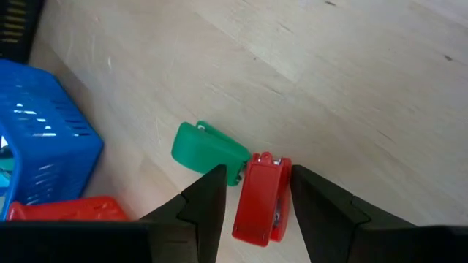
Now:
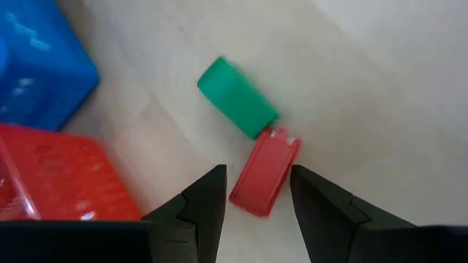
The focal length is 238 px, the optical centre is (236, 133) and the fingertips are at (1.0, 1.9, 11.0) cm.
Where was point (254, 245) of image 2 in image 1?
out of view
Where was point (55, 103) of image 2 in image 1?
[70, 175]
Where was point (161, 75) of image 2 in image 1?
[148, 135]
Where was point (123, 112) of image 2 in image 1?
[126, 169]
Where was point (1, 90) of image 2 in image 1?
[24, 180]
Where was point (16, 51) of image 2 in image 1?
[26, 148]
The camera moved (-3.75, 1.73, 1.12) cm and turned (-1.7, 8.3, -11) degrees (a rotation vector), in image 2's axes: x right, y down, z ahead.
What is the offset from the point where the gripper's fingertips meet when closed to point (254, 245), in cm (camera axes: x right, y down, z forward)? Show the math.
Match in image 1: out of view, so can't triangulate
Depth ≈ 12.4 cm
Right of the camera = (x − centre x) × depth / focal length = (254 − 236) × 12.4 / 238 = 0.9 cm
Down from the camera = (y − centre y) × depth / focal length = (245 − 133) × 12.4 / 238 = 5.8 cm
From the fingertips = (right, down, depth) − fingertips = (0.9, 5.8, 12.4) − (1.0, 1.9, 11.0) = (-0.1, 3.9, 1.4) cm
Between the fingers? no
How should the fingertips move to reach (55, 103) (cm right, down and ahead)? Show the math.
Match in image 1: (70, 175)
Lens distortion: small
With the camera's turn undone = (70, 175) rotated by (1.7, -8.3, 11) degrees = (8, 133)
Shift in x = 8 − 55 = -47 px
Pixels from centre = 8 − 236 = -228 px
Depth = (focal length × move right − pixels from centre × move ahead) / shift = (238 × (-3.75) − (-228) × 1.12) / (-47) = (-892.5 − (-255.36)) / (-47) = -637.14 / (-47) = 13.6 cm
Right of the camera ≈ -10.5 cm
Down from the camera ≈ -1.8 cm
From the fingertips = (right, down, depth) − fingertips = (-10.5, -1.8, 13.6) − (1.0, 1.9, 11.0) = (-11.5, -3.7, 2.6) cm
Between the fingers? no
